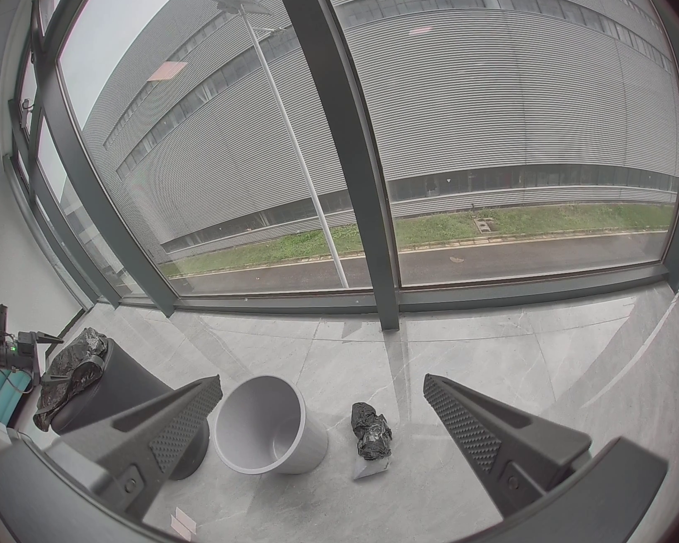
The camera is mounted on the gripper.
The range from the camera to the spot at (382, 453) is 40.1 cm.
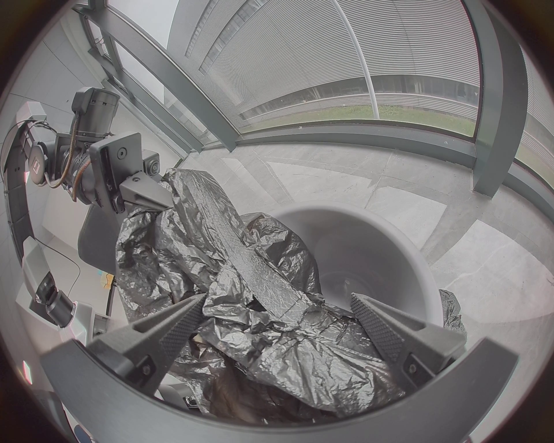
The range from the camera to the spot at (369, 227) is 11.5 cm.
